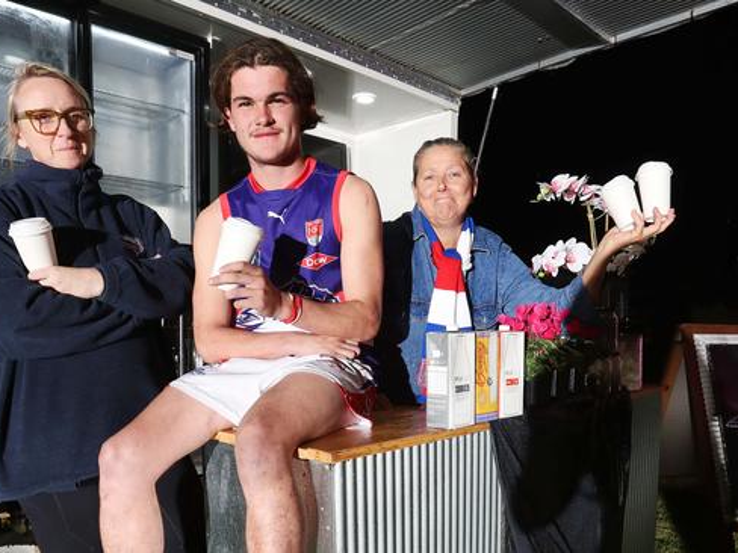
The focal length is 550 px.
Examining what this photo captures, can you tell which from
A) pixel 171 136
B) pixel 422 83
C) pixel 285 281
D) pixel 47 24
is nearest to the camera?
pixel 285 281

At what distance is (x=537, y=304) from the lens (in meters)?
1.68

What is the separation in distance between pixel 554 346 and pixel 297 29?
2.64 metres

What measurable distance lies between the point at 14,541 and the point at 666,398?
2.88 m

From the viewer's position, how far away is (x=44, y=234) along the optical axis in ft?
3.30

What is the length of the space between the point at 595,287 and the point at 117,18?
2.64m

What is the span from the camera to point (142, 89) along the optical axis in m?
3.48

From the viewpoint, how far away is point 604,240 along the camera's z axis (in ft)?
5.27

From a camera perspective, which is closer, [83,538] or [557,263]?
[83,538]

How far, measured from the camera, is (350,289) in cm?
124

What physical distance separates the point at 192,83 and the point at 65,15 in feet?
2.51

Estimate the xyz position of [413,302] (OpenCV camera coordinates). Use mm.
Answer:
(143, 87, 1822)

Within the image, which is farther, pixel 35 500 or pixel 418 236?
pixel 418 236

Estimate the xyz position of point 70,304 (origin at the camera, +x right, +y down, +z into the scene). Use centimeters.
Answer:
(-62, 6, 109)

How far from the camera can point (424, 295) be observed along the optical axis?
1.81 metres

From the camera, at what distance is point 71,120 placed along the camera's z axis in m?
1.23

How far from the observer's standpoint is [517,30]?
145 inches

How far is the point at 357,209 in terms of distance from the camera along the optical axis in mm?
1281

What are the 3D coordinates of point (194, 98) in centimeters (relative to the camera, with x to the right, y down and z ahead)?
(-104, -106, 320)

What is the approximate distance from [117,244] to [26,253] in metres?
0.24

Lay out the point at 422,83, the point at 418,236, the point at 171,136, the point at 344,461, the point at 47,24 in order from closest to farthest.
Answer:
the point at 344,461 < the point at 418,236 < the point at 47,24 < the point at 171,136 < the point at 422,83

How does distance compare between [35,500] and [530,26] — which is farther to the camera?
[530,26]

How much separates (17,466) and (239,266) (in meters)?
0.63
